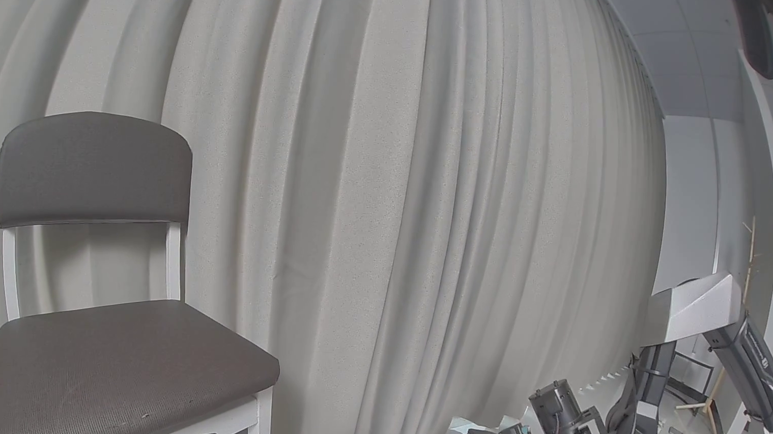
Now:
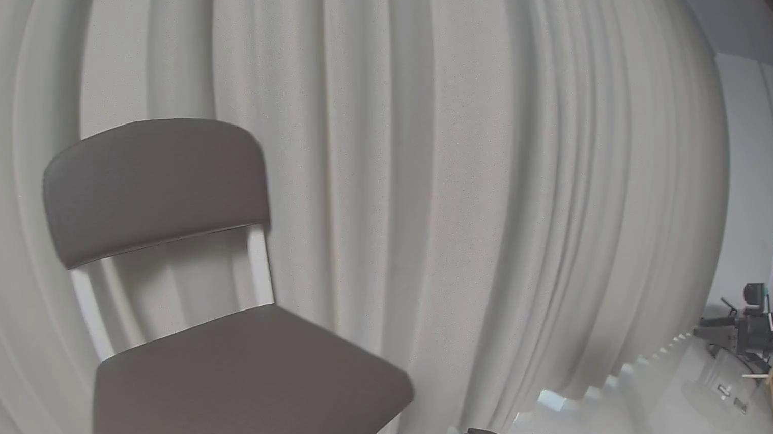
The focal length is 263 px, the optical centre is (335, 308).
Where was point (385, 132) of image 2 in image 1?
[289, 146]
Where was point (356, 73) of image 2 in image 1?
[277, 98]
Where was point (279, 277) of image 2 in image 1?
[189, 275]
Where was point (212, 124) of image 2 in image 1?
[153, 125]
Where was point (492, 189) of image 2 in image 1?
[389, 209]
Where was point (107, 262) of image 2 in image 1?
[36, 232]
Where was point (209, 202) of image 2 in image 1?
[135, 193]
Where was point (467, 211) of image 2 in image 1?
[366, 228]
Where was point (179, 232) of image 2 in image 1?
[103, 214]
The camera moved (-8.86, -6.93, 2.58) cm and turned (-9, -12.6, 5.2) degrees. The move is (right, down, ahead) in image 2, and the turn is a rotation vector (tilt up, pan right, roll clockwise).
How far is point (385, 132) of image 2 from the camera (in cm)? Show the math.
Same point in image 1: (289, 146)
Lens distortion: too large to triangulate
Depth ≈ 31.4 cm
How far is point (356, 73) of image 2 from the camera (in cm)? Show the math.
Same point in image 1: (277, 98)
Lens distortion: too large to triangulate
Depth ≈ 30.9 cm
